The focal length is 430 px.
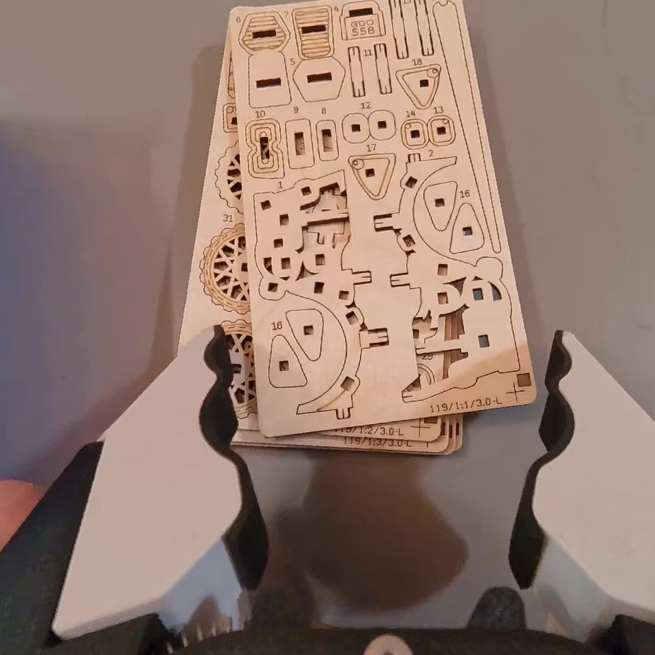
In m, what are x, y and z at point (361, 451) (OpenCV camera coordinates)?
(0.014, 0.045, 0.148)

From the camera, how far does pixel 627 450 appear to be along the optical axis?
0.07 meters

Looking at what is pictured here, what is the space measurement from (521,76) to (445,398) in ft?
0.46

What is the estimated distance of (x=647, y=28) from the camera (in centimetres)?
17.5

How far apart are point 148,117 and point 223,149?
0.05 meters

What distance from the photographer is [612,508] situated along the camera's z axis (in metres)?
0.06

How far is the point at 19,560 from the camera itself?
0.07 m

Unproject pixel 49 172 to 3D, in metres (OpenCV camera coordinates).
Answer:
(-0.106, -0.059, 0.202)

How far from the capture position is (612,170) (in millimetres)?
161

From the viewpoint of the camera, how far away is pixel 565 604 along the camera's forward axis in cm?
5.8

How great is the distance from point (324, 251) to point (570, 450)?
0.10 meters

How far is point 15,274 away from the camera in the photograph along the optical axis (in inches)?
7.51

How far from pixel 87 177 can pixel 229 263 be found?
0.08m

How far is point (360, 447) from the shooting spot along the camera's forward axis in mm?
140

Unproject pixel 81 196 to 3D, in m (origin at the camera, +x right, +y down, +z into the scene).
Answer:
(-0.093, -0.049, 0.196)

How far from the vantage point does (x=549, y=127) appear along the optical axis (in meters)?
0.17
